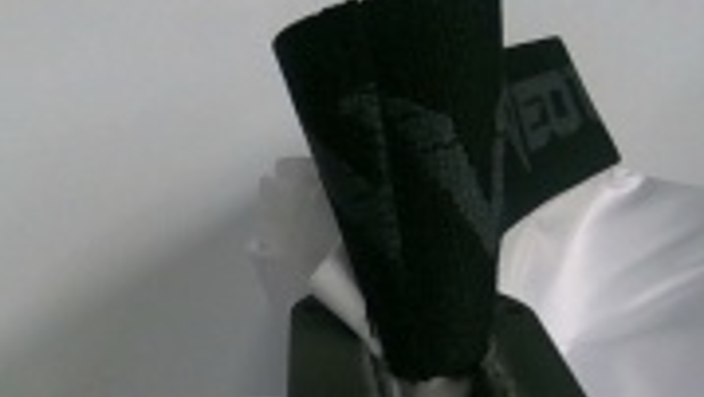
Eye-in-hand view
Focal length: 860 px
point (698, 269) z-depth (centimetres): 27.7
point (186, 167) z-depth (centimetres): 25.7
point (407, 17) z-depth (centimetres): 8.3
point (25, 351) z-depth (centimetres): 20.6
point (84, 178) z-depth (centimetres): 24.5
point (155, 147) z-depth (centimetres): 25.9
